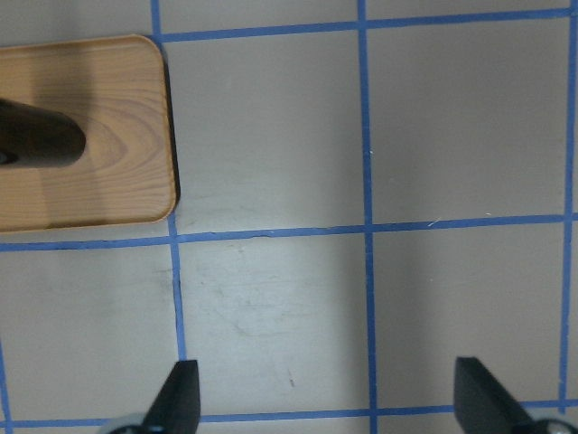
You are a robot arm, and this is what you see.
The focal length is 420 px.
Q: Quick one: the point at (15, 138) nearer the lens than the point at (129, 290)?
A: Yes
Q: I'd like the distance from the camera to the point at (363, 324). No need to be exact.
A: 53 cm
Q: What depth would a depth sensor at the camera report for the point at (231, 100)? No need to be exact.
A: 50 cm
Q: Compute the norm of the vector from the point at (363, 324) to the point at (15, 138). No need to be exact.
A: 43 cm
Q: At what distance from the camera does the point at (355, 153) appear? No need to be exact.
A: 50 cm
